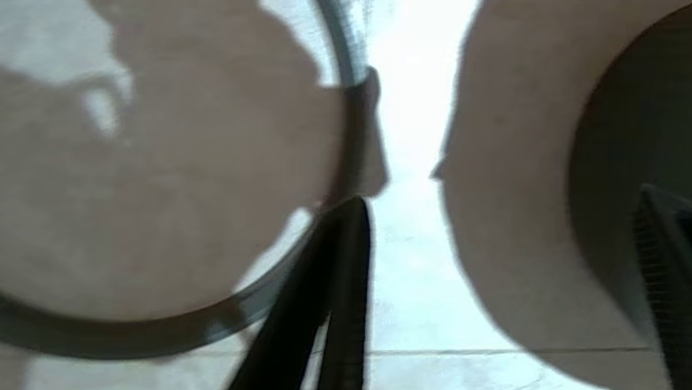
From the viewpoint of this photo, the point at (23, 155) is 0.37m away.
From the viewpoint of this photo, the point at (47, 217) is 0.37m away.
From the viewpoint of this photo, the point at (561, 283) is 0.38m away.
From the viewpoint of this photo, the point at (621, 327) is 0.39m away.
